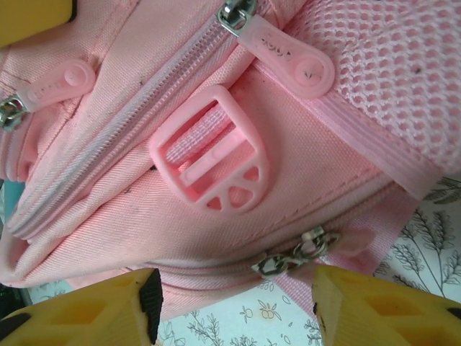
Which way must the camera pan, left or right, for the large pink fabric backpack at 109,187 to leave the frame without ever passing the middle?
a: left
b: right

b: right

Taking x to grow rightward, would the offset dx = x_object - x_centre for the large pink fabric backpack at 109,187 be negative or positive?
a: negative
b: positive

a: negative

